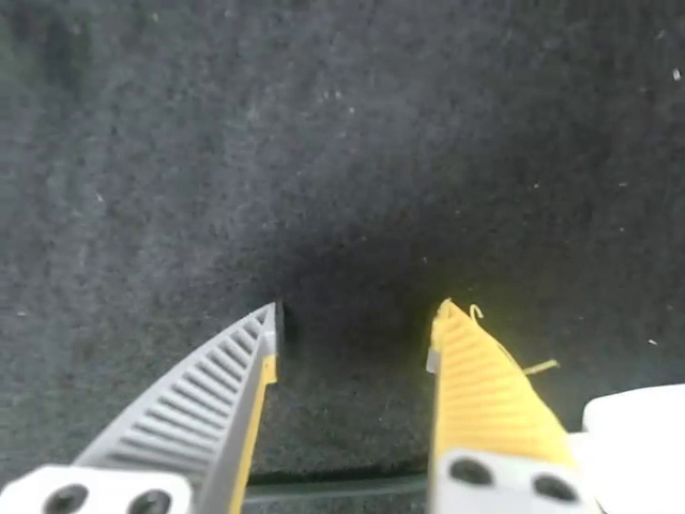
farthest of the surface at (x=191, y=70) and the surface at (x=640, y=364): surface at (x=640, y=364)
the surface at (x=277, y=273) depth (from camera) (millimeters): 113
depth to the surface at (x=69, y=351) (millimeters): 118
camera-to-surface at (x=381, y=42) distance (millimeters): 96
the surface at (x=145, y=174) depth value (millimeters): 103
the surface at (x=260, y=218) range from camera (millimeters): 108
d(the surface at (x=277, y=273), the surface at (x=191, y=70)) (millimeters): 47
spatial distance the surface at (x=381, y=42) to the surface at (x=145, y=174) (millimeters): 55
